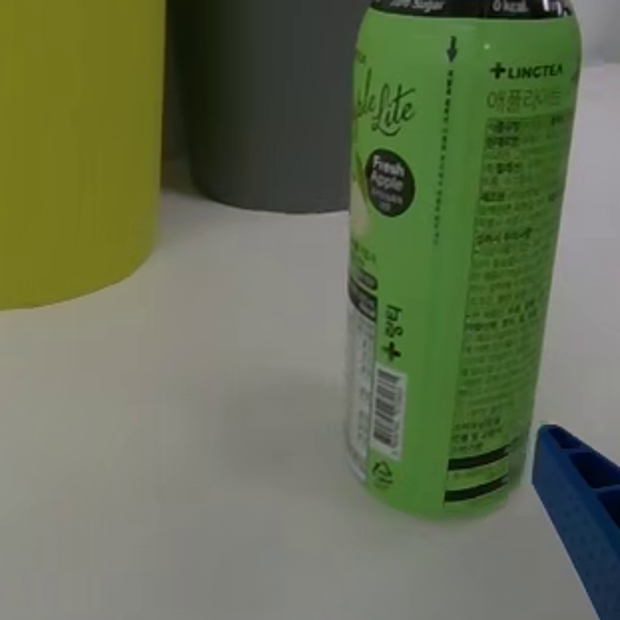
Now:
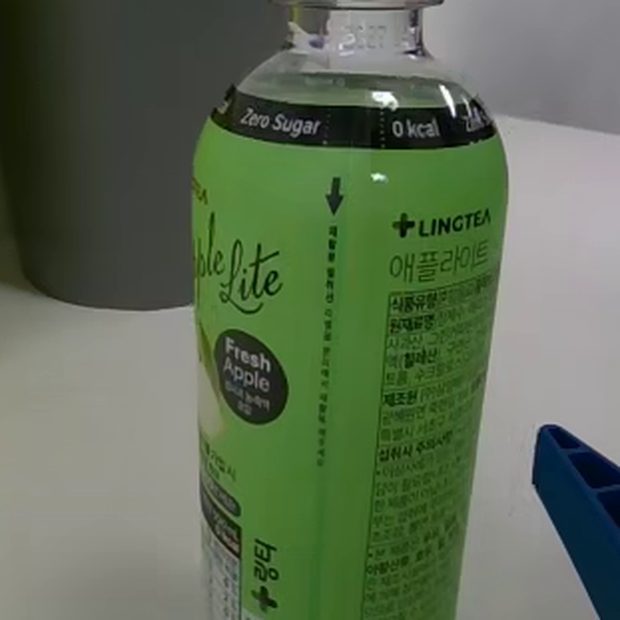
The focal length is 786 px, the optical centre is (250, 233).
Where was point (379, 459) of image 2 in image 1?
[477, 241]
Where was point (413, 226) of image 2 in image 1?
[504, 71]
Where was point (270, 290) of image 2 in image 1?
[405, 117]
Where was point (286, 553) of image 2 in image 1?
[408, 312]
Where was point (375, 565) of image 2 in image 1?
[472, 324]
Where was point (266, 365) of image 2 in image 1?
[400, 172]
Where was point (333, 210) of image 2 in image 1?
[451, 59]
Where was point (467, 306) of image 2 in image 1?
[544, 134]
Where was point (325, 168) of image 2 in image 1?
[447, 31]
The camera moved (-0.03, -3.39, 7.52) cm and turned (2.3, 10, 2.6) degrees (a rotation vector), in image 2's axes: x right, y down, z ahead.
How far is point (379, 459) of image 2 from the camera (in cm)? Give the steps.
In image 1: (477, 241)
Lens distortion: small
With the camera's turn undone = (477, 241) rotated by (-2.3, -10, -2.6) degrees = (335, 265)
Parallax in y = 265 - 459 = -194 px
Pixels from centre = 265 - 233 = 32 px
Depth = (focal length * move down - pixels from centre * move ahead) / parallax = (786 * (-3.39) - 32 * 7.52) / (-194) = (-2664.54 - 240.64) / (-194) = -2905.18 / (-194) = 15.0 cm
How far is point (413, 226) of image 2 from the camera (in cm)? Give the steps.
In image 1: (504, 71)
Lens distortion: small
With the camera's turn undone = (504, 71) rotated by (-2.3, -10, -2.6) degrees = (351, 101)
Parallax in y = 101 - 226 = -125 px
Pixels from centre = 101 - 233 = -132 px
Depth = (focal length * move down - pixels from centre * move ahead) / parallax = (786 * (-3.39) - (-132) * 7.52) / (-125) = (-2664.54 - (-992.64)) / (-125) = -1671.9 / (-125) = 13.4 cm
